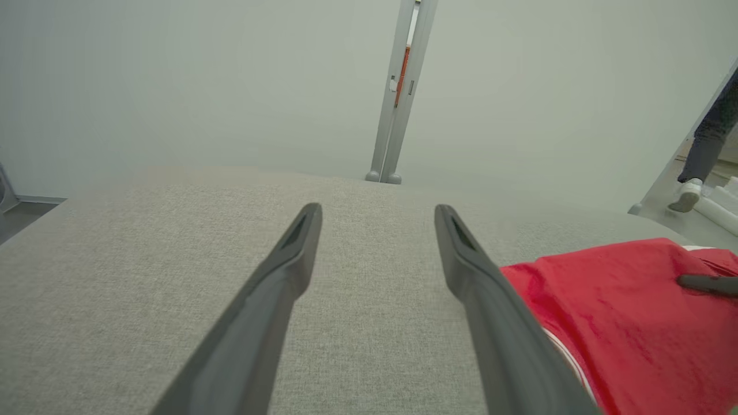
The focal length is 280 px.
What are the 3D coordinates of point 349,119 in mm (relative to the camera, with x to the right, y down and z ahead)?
(-51, -209, 743)

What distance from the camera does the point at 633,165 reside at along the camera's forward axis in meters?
0.915

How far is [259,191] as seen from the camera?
0.396 metres

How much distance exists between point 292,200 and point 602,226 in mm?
538

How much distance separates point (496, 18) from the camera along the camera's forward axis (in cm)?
65.2

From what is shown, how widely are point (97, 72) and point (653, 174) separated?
1.676 metres

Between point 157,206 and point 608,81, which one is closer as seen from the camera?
point 157,206

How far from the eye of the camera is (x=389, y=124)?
76.1 centimetres

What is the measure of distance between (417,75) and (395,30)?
11.6cm

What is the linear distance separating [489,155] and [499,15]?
36.1 centimetres

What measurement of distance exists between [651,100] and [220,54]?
1198 mm

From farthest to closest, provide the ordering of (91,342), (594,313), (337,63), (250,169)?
(337,63) → (250,169) → (594,313) → (91,342)

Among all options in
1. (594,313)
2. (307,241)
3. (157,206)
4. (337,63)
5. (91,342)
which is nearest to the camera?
(307,241)

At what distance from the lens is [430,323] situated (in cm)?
25.1

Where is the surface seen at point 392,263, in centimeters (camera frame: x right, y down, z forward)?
(2.7, 7.2, 30.8)

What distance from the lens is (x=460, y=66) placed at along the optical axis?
700mm

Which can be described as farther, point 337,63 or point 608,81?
point 608,81

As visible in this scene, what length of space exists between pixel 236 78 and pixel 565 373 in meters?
0.775

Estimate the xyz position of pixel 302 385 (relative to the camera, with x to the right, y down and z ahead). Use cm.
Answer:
(-4.7, 13.4, 19.6)

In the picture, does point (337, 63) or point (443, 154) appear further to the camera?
point (443, 154)

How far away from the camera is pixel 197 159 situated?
748mm

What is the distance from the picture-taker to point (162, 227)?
11.97 inches

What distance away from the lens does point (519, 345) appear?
61 millimetres
